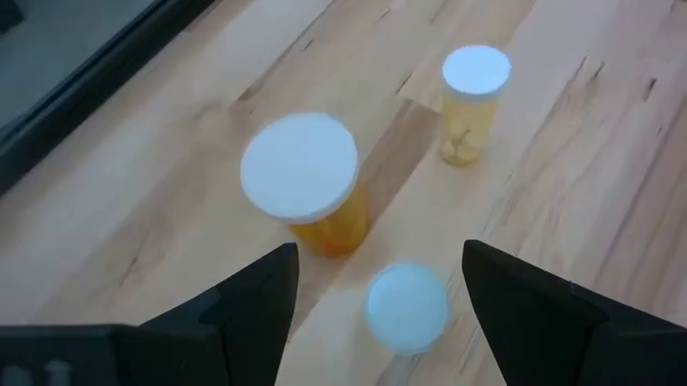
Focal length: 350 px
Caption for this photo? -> White-capped containers stand on a light wooden surface in front of a black gripper.
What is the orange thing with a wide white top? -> A capped amber bottle
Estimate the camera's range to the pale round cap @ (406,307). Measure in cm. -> 10.7 cm
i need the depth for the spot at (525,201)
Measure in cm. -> 17.6 cm
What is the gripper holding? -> The gripper isn't holding anything; its jaws are open.
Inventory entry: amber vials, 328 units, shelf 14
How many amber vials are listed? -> 328 units
